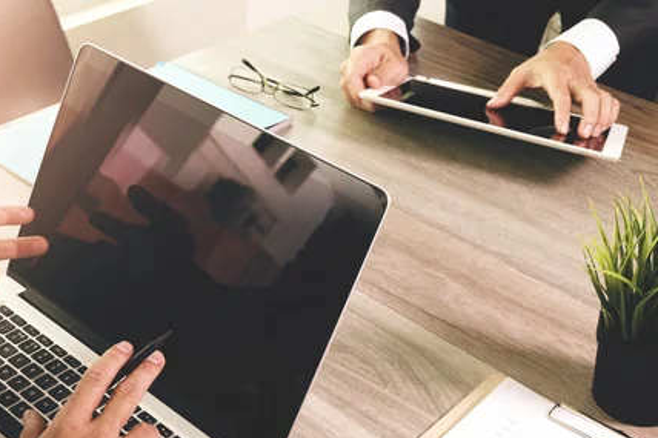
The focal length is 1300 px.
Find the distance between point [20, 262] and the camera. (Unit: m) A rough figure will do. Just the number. 1.01
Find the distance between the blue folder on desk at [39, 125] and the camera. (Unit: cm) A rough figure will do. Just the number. 122
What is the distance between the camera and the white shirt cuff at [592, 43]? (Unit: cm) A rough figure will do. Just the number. 130
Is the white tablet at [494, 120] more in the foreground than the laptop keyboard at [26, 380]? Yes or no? No.
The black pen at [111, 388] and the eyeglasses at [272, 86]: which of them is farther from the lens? eyeglasses
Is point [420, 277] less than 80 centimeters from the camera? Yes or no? No.
